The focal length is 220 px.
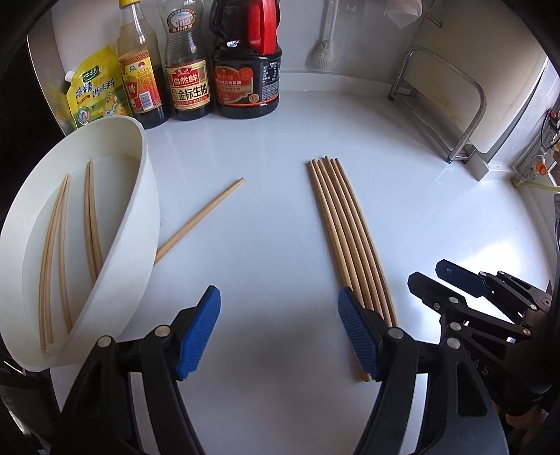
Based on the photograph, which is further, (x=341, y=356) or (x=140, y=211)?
(x=341, y=356)

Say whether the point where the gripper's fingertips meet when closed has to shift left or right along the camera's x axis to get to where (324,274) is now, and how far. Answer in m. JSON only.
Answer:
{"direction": "right", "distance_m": 0.041}

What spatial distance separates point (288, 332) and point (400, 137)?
0.36m

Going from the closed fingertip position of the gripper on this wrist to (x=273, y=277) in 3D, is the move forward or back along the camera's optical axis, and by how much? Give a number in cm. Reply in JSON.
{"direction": "forward", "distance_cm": 5.2}

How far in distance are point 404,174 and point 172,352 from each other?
0.32 metres

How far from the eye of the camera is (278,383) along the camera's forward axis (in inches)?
5.55

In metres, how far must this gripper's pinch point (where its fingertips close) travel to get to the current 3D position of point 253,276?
0.06

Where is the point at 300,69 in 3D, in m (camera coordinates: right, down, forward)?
(0.039, -0.315, 0.319)

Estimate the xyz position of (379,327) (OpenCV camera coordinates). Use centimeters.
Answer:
(4.3, 4.0, 7.8)

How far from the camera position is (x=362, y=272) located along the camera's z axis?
0.604 feet

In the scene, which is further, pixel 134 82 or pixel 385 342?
pixel 134 82

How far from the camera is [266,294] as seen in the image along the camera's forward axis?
0.576 feet

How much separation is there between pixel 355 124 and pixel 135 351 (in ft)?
1.25

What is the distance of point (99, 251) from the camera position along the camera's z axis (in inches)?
5.96

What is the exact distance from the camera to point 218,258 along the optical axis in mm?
187

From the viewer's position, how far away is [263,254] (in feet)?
0.63

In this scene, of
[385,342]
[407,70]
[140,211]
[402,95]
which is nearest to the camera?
[385,342]

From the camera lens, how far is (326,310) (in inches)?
6.76

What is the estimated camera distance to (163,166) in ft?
0.78

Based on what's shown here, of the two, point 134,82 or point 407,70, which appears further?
point 407,70

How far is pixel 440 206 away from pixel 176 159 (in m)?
0.36

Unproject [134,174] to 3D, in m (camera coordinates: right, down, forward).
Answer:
(-0.166, -0.069, 0.198)

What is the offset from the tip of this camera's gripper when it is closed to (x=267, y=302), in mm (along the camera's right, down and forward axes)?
(-10, 22, 42)

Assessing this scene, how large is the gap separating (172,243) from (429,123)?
0.49 m

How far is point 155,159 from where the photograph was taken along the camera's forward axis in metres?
0.24

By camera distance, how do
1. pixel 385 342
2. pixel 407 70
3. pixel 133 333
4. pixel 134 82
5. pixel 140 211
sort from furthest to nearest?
pixel 407 70 > pixel 134 82 > pixel 133 333 > pixel 140 211 > pixel 385 342

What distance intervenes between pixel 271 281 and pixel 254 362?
0.231 feet
